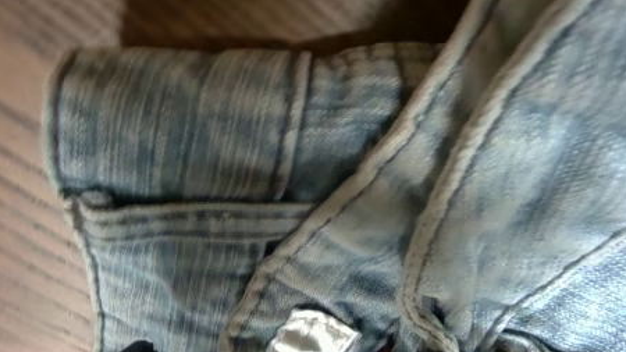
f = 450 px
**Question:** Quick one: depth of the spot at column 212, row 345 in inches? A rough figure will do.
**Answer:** 4

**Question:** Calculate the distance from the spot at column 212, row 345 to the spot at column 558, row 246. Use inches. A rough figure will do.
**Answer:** 3

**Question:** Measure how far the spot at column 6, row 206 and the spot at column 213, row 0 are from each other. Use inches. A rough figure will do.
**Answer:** 3

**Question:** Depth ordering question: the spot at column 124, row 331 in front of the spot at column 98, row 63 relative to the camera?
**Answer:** nope

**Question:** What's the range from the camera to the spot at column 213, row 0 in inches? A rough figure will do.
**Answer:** 3

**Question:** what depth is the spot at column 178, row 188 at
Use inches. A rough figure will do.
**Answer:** 4

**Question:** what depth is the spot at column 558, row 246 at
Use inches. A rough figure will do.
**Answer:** 4

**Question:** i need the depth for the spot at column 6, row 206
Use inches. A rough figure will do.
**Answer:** 4

